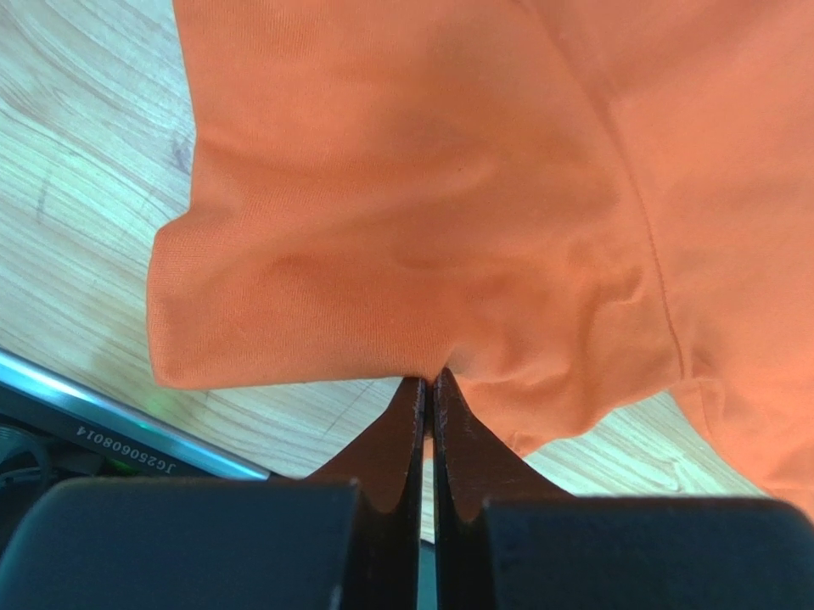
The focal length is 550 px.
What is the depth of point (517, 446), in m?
0.20
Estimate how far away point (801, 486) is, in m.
0.23
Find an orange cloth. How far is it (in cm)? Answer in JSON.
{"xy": [418, 192], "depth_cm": 15.4}
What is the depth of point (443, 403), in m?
0.12
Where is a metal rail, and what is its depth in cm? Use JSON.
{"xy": [10, 382], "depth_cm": 17.7}
